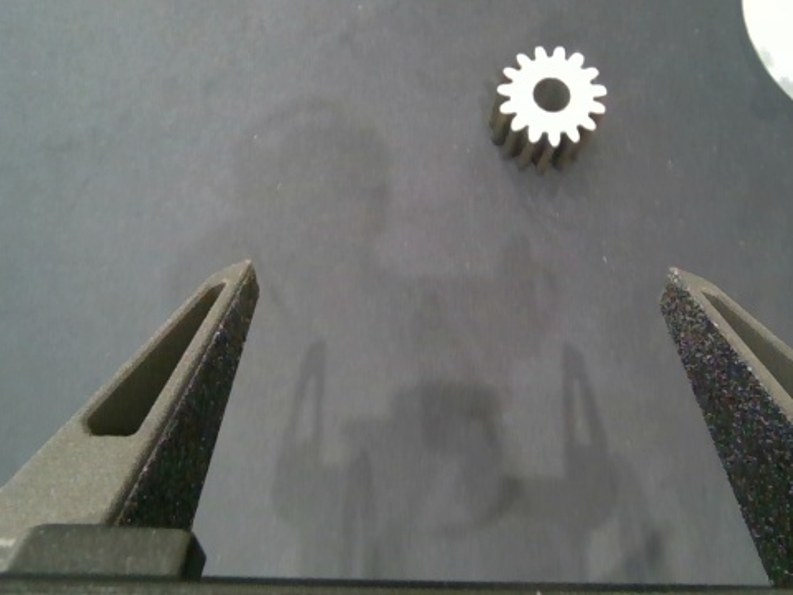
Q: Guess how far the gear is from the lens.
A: 0.221 meters, roughly.
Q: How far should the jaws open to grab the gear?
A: 0.039 meters or so.
